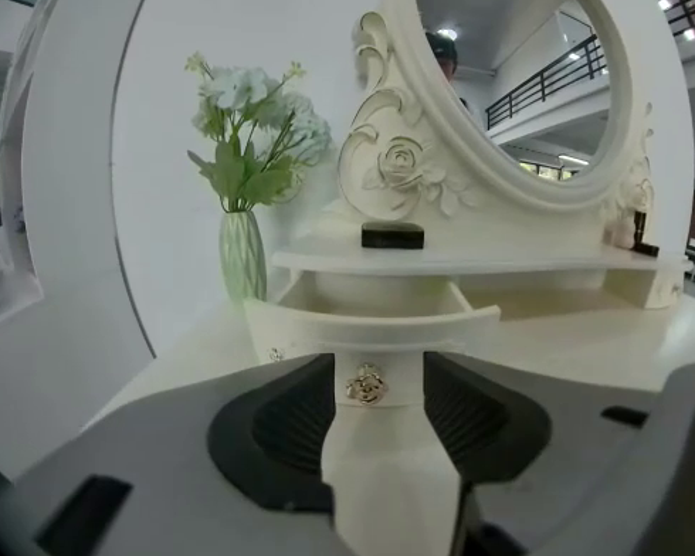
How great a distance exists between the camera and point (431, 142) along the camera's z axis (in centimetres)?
23.4

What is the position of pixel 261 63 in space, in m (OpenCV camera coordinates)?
(-0.152, -0.328, 0.232)

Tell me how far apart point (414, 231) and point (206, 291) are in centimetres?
45.3

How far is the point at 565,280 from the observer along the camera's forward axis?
0.272 meters

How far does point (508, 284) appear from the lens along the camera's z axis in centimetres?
28.9

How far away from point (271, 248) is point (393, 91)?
32.3 centimetres

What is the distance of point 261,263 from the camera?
265 mm

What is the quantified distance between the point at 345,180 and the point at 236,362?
24.9 centimetres

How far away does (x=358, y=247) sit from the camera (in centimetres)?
21.3

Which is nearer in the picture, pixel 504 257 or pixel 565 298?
pixel 504 257

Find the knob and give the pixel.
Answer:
(366, 382)

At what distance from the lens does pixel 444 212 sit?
0.270 metres

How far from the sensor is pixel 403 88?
20.7 centimetres

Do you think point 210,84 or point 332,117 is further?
point 332,117

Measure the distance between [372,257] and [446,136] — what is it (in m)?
0.201

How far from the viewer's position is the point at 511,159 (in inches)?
8.29

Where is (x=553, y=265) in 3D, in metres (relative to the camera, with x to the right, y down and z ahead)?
(0.207, -0.005, 0.158)

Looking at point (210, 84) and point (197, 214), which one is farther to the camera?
point (197, 214)
